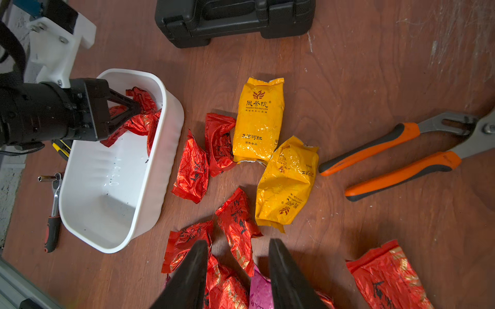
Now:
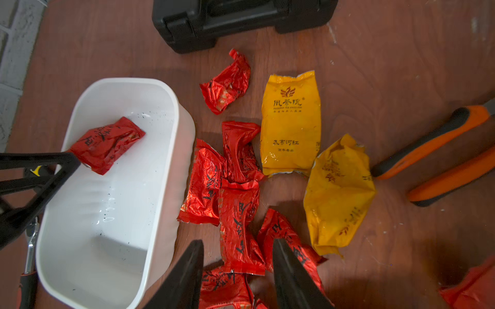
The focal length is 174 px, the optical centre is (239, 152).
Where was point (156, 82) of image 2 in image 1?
[151, 76]
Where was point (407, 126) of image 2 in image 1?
[358, 134]
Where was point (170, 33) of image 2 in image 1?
[169, 31]
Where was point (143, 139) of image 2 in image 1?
hidden
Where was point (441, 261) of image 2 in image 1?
[361, 245]
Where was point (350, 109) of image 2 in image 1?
[314, 113]
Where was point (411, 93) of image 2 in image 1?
[367, 105]
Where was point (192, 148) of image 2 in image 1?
[180, 132]
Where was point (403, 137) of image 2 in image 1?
[353, 142]
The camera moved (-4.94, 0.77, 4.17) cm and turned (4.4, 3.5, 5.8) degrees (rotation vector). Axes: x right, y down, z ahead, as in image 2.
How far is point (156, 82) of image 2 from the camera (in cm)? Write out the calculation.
Match in image 1: (151, 76)
Lens distortion: small, but non-square pixels can throw off triangulation
Depth ≈ 20.3 cm
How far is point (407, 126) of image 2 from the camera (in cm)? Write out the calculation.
Match in image 1: (358, 134)
Lens distortion: small
Without the rotation = (358, 134) rotated by (-4.4, -3.5, -5.8) degrees = (341, 137)
Parallax in x = 341 - 407 = -66 px
Pixels from centre = 341 - 239 = 102 px
Depth = (focal length * move right - pixels from centre * move ahead) / parallax = (174 * (-4.94) - 102 * 4.17) / (-66) = (-859.56 - 425.34) / (-66) = -1284.9 / (-66) = 19.5 cm
